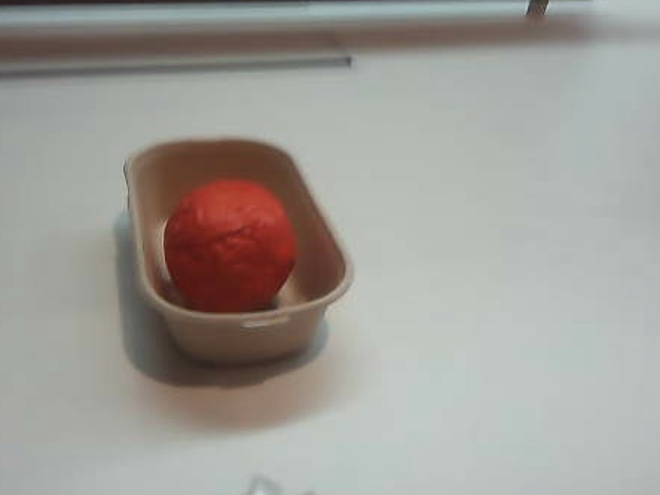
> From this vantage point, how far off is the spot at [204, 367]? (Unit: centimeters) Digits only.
36
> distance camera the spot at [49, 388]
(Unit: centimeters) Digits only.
34
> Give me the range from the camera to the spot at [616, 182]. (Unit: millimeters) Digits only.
584
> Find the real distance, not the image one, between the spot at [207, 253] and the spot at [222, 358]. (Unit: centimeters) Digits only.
6
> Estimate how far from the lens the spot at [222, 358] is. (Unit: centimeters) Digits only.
35
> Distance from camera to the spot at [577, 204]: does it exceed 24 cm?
yes
